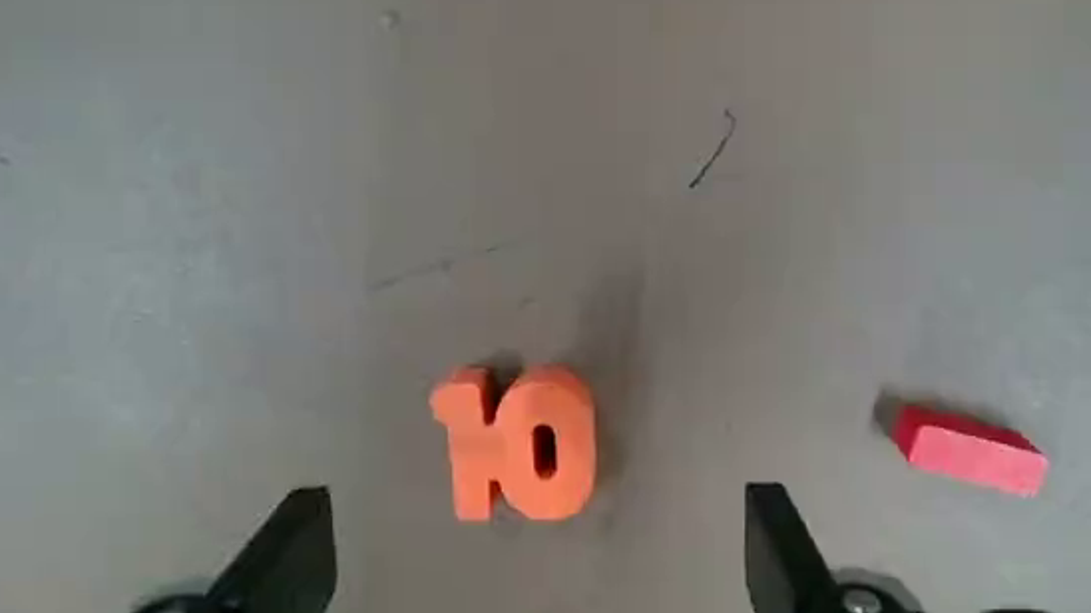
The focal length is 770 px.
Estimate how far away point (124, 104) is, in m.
0.198
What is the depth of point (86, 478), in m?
0.216
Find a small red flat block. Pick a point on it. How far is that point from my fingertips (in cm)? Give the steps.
Where the fingertips would meet: at (546, 500), depth ≈ 15.6 cm
Small red flat block: at (970, 452), depth ≈ 18.3 cm
Ahead = object depth − fingertip depth = 18.3 − 15.6 = 2.7 cm
Right of the fingertips ≈ 10.0 cm
Down from the fingertips ≈ -0.2 cm
Straight-line distance = √(ahead² + right² + down²) = √(2.7² + 10.0² + (-0.2)²) = 10.4 cm
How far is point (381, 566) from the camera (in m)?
0.212
